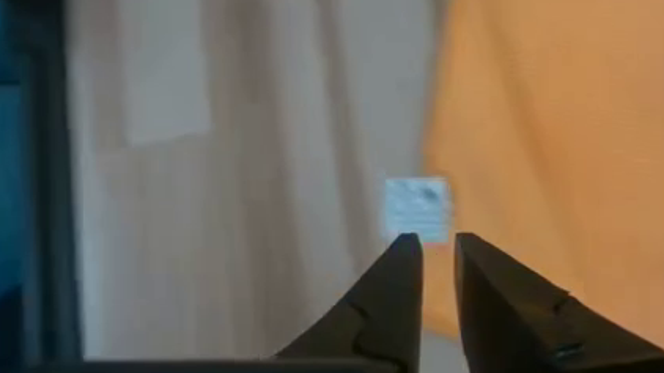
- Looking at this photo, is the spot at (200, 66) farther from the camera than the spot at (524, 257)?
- Yes
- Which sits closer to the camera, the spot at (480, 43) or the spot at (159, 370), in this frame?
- The spot at (159, 370)
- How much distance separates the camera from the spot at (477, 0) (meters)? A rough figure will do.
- 0.18 m
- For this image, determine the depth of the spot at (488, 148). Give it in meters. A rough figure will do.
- 0.17 m
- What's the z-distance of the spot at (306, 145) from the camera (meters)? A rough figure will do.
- 0.18 m
